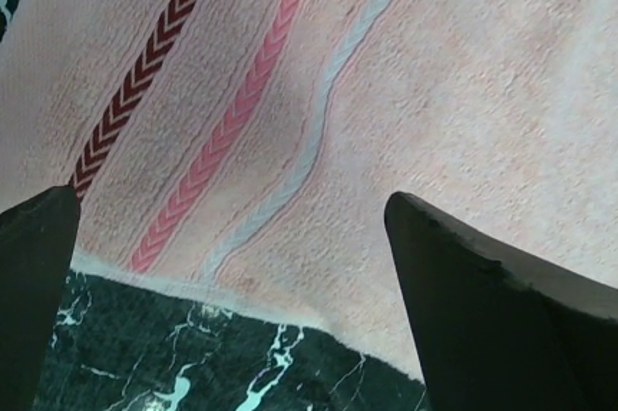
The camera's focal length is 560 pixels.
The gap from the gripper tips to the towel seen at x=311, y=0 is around 7 centimetres.
